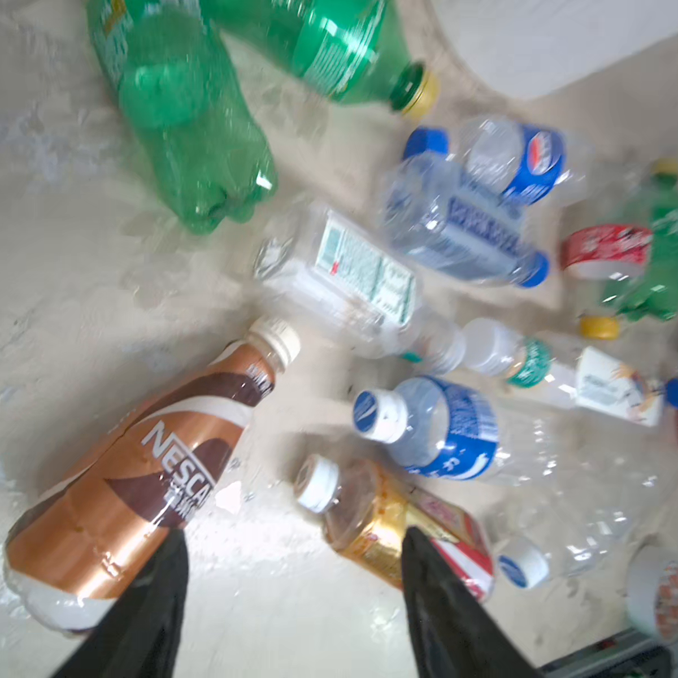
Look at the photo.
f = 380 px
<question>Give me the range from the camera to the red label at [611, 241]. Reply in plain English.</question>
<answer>The distance from the camera to the red label at [611, 241] is 0.341 metres.</answer>
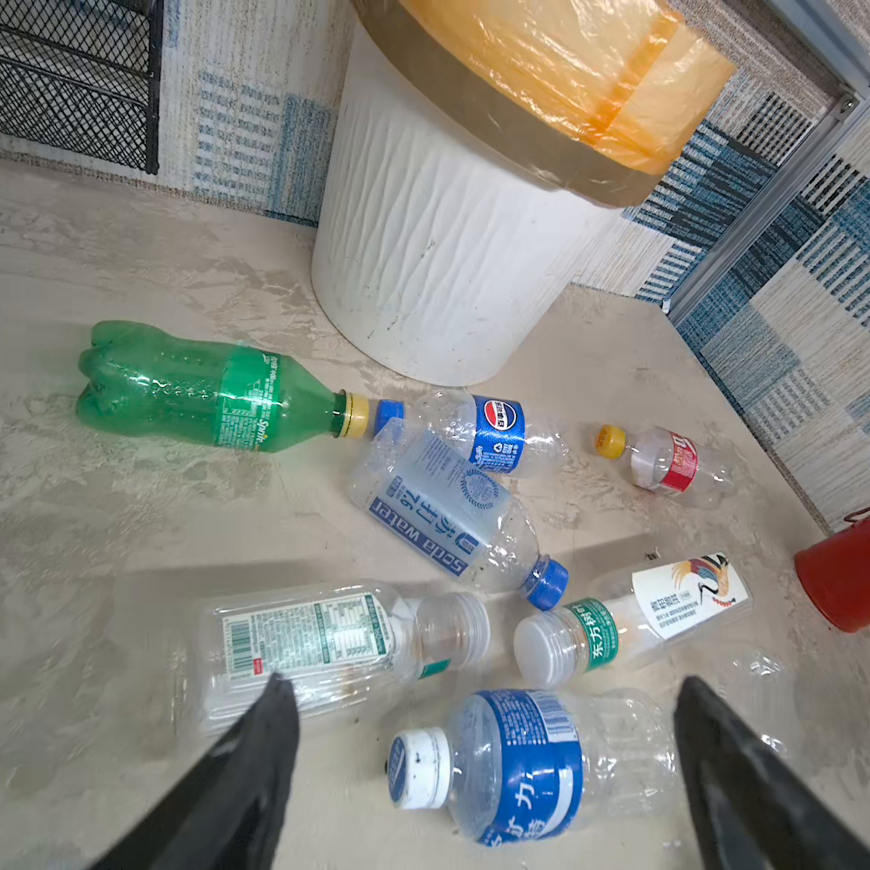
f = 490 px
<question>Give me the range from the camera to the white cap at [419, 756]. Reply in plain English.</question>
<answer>The distance from the camera to the white cap at [419, 756] is 0.228 metres.</answer>
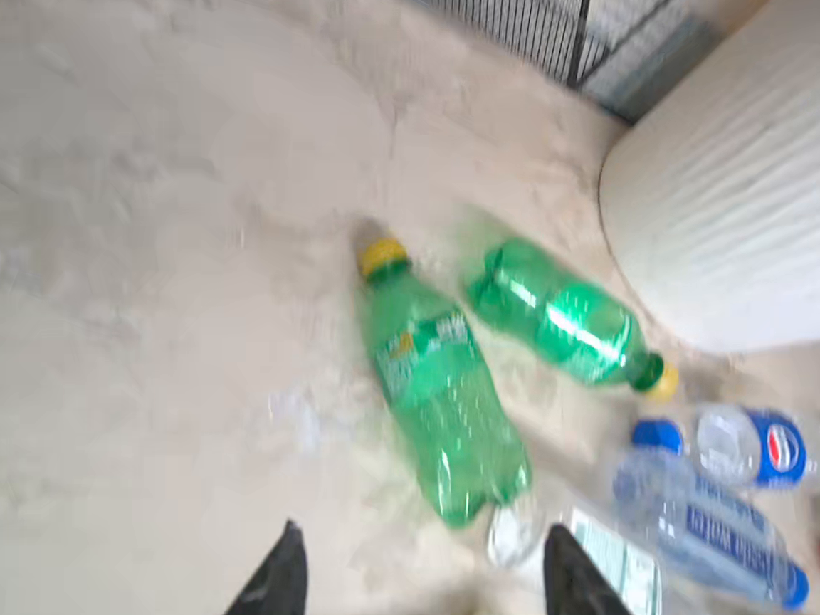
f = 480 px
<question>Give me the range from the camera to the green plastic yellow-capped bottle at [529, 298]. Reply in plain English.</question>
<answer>The distance from the camera to the green plastic yellow-capped bottle at [529, 298] is 0.301 metres.</answer>
